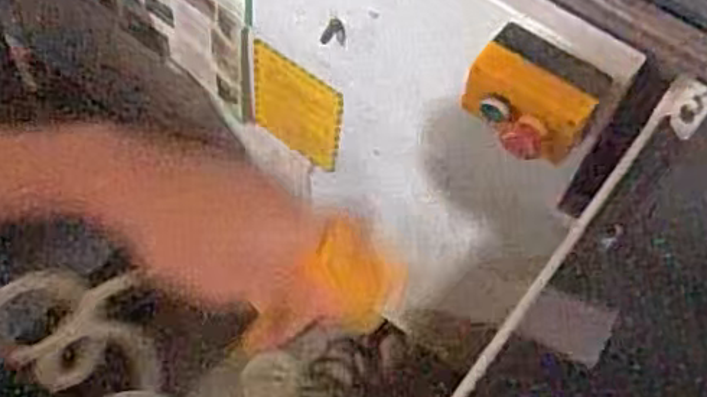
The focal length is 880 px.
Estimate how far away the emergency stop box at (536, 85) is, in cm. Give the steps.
Edges: (470, 64), (590, 129)
True size: about 12.3 cm
Size in pixels = sqrt((590 - 470)^2 + (129 - 64)^2) = 136 px
Distance = focal length * true size / size in pixels = 880 * 12.3 / 136 = 79.6 cm
